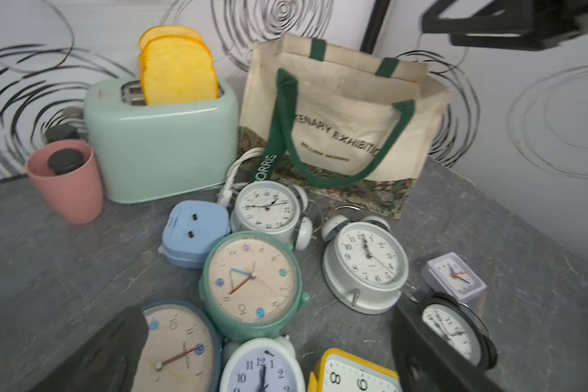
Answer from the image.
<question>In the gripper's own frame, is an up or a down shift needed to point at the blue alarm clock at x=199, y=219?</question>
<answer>Down</answer>
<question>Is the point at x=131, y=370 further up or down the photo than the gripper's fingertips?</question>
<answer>Down</answer>
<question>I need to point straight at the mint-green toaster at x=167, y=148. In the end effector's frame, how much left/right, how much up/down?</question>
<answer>15.0 cm to the left / 7.3 cm down</answer>
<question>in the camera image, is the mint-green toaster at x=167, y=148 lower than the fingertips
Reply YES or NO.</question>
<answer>NO</answer>
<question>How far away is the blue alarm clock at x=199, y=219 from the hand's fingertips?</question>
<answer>Approx. 32.3 cm</answer>
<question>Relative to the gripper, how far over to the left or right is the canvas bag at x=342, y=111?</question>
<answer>10.2 cm to the right</answer>
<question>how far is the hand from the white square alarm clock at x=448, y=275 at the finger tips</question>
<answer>Approx. 42.2 cm</answer>
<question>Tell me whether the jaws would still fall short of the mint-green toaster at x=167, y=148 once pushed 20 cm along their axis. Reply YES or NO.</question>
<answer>YES</answer>
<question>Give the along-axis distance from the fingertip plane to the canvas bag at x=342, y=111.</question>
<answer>Approx. 29.0 cm</answer>
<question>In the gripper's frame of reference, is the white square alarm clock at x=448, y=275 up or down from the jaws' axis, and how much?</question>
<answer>23.1 cm down</answer>
